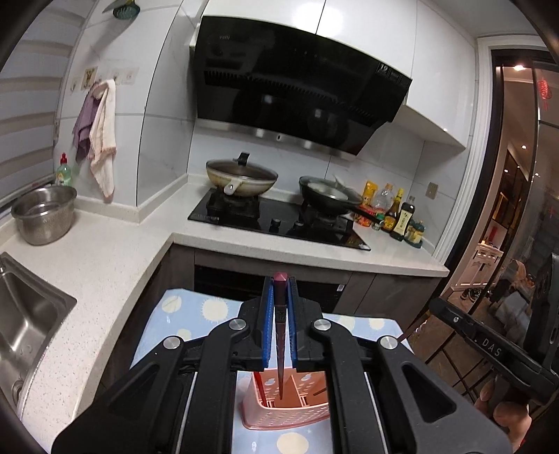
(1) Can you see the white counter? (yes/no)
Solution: Yes.
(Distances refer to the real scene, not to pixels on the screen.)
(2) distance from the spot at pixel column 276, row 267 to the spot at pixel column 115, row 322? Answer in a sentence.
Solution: The distance is about 55 centimeters.
